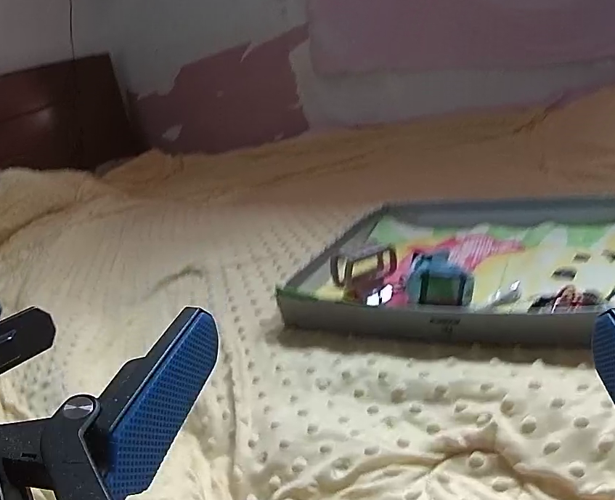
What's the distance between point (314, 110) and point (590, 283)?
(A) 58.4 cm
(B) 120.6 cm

B

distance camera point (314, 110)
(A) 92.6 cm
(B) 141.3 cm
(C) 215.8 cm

B

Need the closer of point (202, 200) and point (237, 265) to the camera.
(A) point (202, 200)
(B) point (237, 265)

B

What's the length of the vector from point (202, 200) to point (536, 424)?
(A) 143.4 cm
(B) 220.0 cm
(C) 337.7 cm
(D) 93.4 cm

D

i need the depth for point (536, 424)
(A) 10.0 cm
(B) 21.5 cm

B

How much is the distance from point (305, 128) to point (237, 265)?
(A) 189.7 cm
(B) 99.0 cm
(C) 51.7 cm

B

